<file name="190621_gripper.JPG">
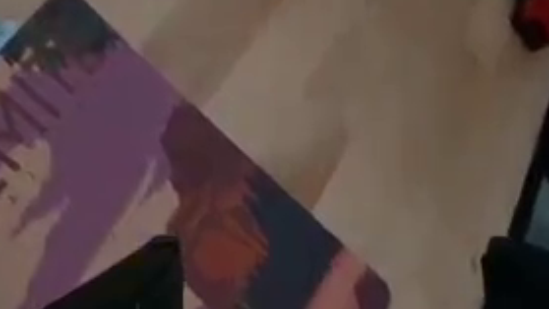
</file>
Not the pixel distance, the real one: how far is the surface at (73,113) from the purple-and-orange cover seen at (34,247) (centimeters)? 5.1
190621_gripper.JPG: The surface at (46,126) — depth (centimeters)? 23.2
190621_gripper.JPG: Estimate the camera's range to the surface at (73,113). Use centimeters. 23.9
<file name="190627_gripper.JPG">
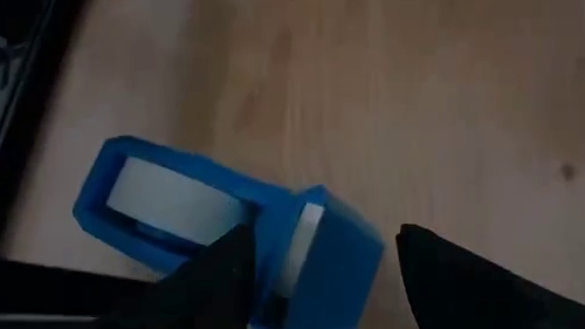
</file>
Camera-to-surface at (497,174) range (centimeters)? 14.0
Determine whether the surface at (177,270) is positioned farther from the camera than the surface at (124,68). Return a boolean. False
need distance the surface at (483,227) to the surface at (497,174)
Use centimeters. 2.1
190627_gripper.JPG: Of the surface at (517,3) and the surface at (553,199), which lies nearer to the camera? surface at (553,199)
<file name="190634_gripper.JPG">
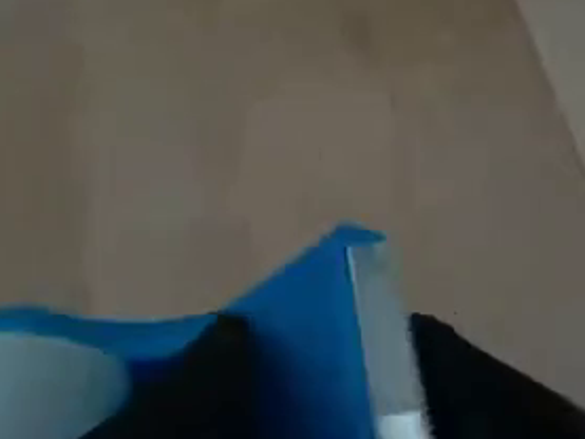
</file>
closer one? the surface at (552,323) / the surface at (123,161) surface at (552,323)
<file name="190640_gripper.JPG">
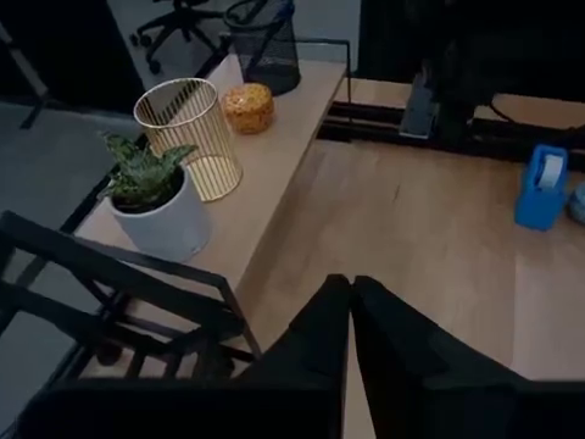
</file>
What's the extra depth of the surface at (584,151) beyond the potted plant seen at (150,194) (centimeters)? 25.4
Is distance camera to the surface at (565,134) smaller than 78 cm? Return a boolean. True
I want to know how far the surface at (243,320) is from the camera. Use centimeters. 35.9
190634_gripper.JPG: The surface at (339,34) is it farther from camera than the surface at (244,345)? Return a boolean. True
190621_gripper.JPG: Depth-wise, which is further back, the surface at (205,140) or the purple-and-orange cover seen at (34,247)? surface at (205,140)
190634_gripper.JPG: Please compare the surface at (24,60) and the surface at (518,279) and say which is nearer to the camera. surface at (518,279)
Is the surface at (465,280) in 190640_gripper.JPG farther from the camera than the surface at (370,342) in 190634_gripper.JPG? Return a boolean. True
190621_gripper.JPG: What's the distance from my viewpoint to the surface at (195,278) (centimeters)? 26.3
